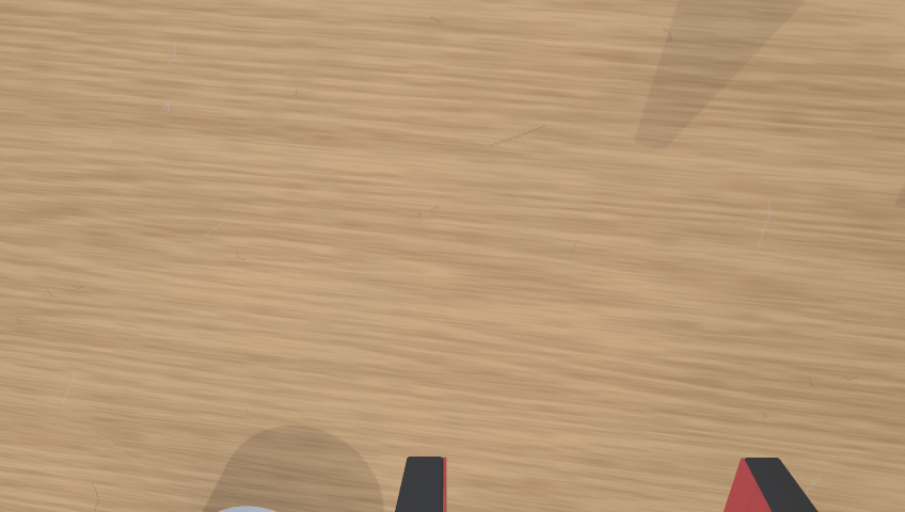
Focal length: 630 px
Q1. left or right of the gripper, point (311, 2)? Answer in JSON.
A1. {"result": "left"}

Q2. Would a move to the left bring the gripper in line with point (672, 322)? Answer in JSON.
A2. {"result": false}

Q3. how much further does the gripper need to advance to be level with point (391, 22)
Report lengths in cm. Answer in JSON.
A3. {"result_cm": 8.8}

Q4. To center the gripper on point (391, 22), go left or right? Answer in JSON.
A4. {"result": "left"}

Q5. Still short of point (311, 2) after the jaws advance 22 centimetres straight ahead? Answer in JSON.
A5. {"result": false}

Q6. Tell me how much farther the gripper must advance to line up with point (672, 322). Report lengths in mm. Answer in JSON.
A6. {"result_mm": 52}

